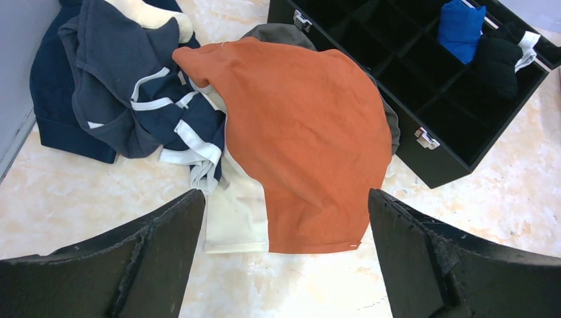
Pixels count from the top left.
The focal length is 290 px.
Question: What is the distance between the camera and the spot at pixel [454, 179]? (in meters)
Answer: Approximately 0.360 m.

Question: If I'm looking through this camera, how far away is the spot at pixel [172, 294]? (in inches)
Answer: The spot at pixel [172, 294] sits about 4.3 in away.

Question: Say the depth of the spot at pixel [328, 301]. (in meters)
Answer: The spot at pixel [328, 301] sits about 0.331 m away.

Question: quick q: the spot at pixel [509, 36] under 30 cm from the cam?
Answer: no

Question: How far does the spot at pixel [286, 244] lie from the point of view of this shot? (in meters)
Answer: Its depth is about 0.342 m.

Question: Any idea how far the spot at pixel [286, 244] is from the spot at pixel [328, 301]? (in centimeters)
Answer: Approximately 8.1 cm.

